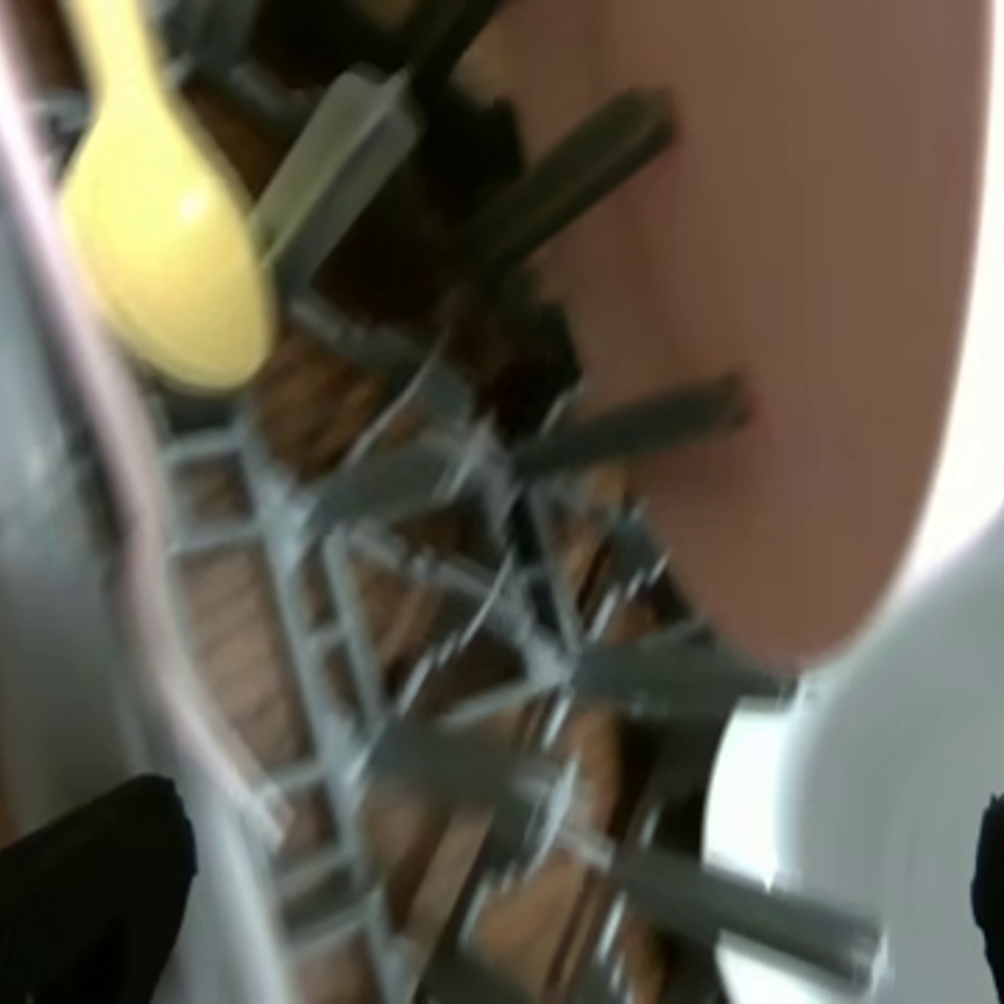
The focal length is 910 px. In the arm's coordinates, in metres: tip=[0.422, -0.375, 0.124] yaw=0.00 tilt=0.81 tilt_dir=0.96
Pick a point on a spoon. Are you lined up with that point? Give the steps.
Spoon: pixel (151, 191)
Going straight down, the gripper lands at: (293, 739)
Gap right in the picture: about -0.042 m
Gap up in the picture: about 0.097 m
Picture right, in the arm's axes = (cos(yaw), sin(yaw)) = (cos(0.00), sin(0.00)) = (1.000, 0.000)
Picture up, in the arm's axes = (-sin(yaw), cos(yaw)) = (0.000, 1.000)
Move = gap right * picture right + gap up * picture up = -0.042 * (1.000, 0.000) + 0.097 * (0.000, 1.000) = (-0.042, 0.097) m
New position = tip + move = (0.422, -0.375) + (-0.042, 0.097) = (0.380, -0.278) m
Length of the move = sqrt((-0.042)^2 + 0.097^2) = 0.106 m
Lined up (within 0.02 m)? 0.106 >= 0.02, so no
